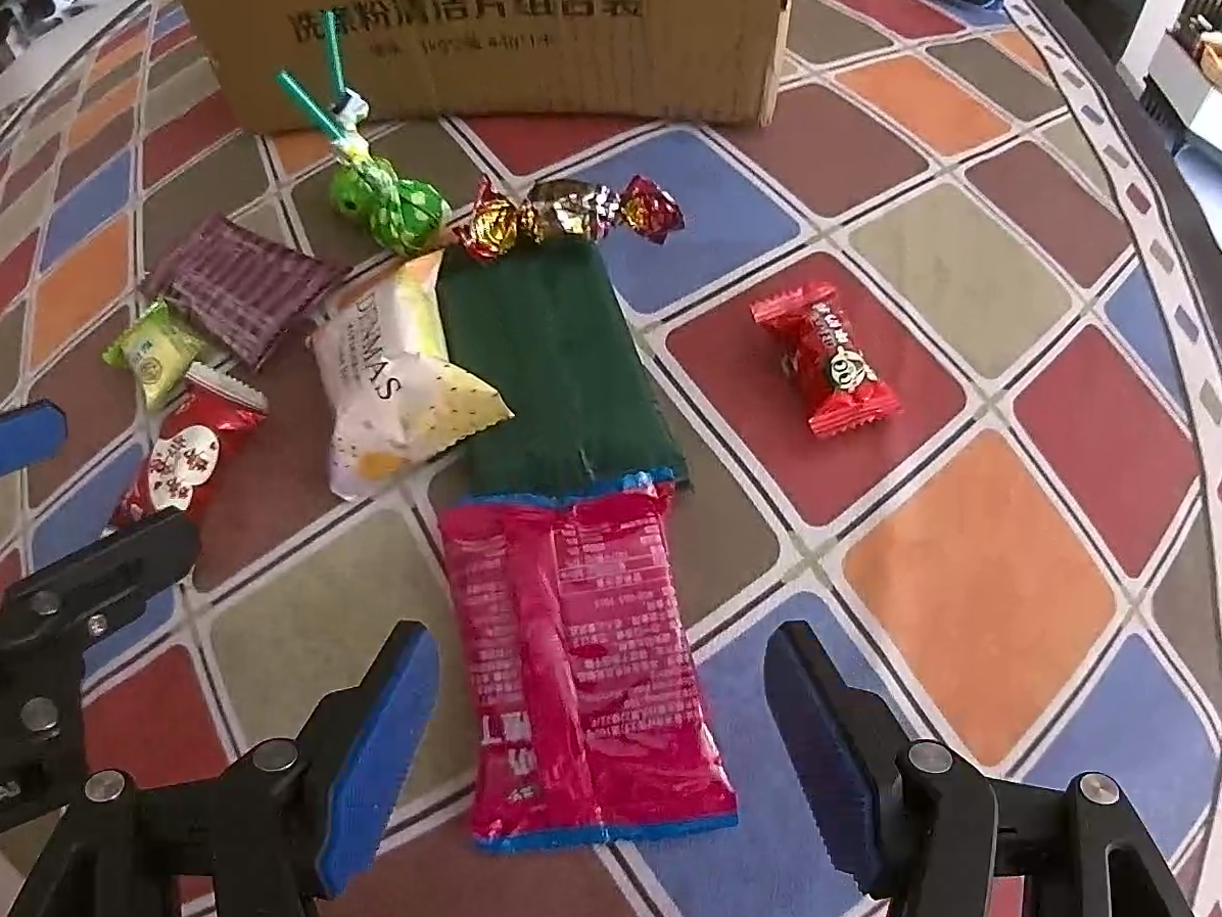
Query: I need the 3D location of the pink packet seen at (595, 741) in the camera's coordinate frame (x right, y up, z backward). What is it in millimeters?
Result: (-1, -56, -117)
